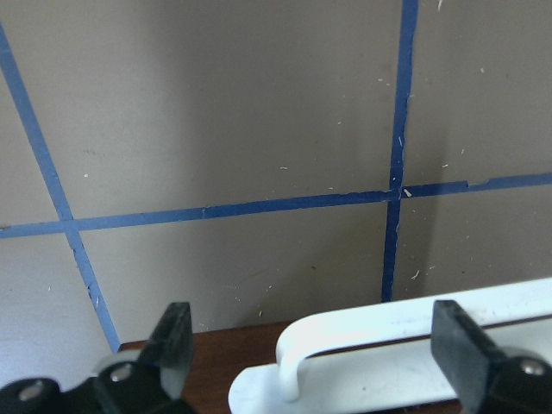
Is it the surface at (216, 86) or the surface at (90, 296) that's closer to the camera? Tell me briefly.
The nearer one is the surface at (216, 86).
The surface at (446, 390) is how far from the surface at (216, 86)? Tell me briefly.
8.3 inches
Not the pixel distance, the real one: how far is the surface at (90, 296) from the surface at (296, 228)? Tell me briefly.
Approximately 6.9 inches.
More than 30 inches between the camera and the surface at (150, 153)? (yes/no)
no
what is distance of the surface at (296, 228) to the camera
Tell me briefly.
Around 12.1 inches.
Camera distance of the surface at (446, 390)? Tell me briefly.
I'd estimate 7.5 inches.
